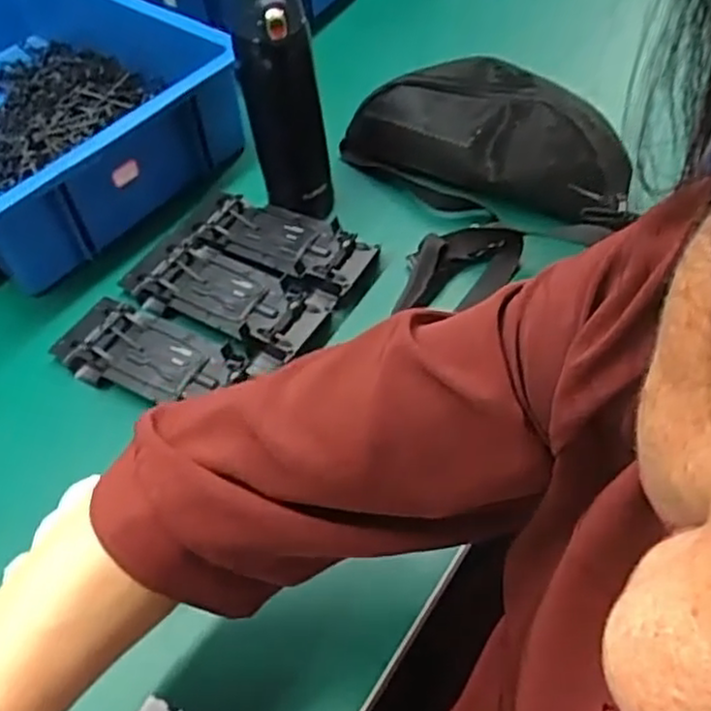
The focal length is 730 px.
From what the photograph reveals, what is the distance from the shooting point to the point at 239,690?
1.509 ft

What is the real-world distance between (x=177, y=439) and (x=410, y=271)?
340 mm

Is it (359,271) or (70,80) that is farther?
(70,80)

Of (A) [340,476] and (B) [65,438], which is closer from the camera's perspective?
(A) [340,476]

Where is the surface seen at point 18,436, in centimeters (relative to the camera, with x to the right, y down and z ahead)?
(-28.4, 6.8, 62.0)

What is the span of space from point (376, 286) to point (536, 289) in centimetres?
35.0

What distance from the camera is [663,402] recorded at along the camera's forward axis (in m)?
0.115

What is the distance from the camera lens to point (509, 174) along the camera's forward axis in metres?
0.657

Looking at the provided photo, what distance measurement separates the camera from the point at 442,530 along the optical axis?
350mm

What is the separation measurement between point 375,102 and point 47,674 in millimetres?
570

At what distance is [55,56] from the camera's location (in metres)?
0.870

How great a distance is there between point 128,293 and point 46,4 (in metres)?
0.439

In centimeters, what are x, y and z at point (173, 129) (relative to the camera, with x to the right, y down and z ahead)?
(-17.0, -21.1, 68.6)

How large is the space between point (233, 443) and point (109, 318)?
0.322m

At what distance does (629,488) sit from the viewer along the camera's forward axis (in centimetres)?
26.3

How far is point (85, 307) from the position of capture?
2.140 feet

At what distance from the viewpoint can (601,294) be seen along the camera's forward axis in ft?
0.870

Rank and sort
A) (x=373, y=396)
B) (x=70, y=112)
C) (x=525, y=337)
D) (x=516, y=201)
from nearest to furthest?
1. (x=525, y=337)
2. (x=373, y=396)
3. (x=516, y=201)
4. (x=70, y=112)

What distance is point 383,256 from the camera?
64.3 centimetres

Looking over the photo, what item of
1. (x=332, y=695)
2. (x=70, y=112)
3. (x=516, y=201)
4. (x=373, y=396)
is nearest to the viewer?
(x=373, y=396)

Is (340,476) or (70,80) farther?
(70,80)

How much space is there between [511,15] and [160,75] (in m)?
0.618

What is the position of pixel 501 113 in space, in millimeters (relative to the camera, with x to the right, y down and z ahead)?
(132, -218, 663)
